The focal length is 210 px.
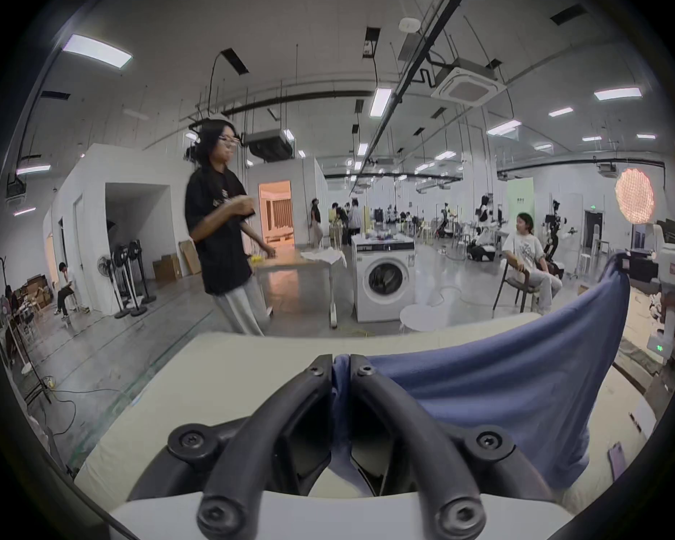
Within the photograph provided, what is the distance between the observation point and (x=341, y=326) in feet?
6.942

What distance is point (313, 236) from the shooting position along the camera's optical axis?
672.7 cm

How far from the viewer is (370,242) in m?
1.959

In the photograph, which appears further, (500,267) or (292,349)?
(500,267)

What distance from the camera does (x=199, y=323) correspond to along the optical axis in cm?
219.1

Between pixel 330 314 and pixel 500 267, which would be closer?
pixel 330 314

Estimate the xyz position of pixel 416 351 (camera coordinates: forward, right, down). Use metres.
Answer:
(0.786, 0.334, 0.347)

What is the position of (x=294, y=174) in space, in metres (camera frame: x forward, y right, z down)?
(6.283, -1.428, -3.198)

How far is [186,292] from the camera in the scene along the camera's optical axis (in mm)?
3255

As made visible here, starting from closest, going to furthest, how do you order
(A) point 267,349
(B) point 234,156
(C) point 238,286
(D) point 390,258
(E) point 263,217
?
(A) point 267,349 < (C) point 238,286 < (D) point 390,258 < (B) point 234,156 < (E) point 263,217

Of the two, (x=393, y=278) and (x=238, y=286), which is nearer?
(x=238, y=286)

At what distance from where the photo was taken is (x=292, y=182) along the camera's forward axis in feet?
20.874

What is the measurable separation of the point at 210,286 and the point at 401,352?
0.990m

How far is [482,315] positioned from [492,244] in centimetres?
339.6

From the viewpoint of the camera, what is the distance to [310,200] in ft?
21.476

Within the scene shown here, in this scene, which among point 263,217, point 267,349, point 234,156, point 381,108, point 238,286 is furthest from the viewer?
point 263,217

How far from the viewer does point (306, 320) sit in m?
2.279

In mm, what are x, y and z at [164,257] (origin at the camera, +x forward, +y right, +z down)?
(3919, -4321, -293)

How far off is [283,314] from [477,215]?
485.1cm

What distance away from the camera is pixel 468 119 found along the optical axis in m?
4.873

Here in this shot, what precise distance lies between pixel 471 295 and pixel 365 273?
176.6cm

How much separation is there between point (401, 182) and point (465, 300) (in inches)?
238.53

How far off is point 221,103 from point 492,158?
9.192 m
